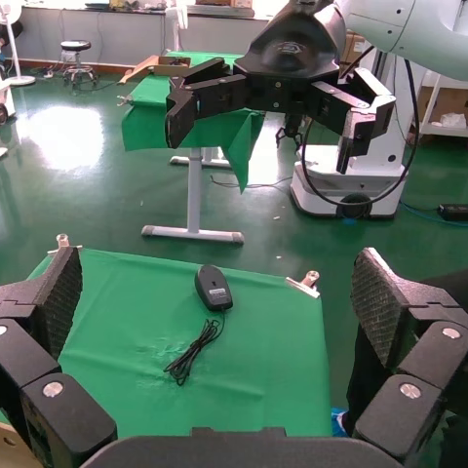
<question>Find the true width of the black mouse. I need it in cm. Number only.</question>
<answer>6.4</answer>
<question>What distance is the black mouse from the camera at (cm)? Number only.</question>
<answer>83.4</answer>
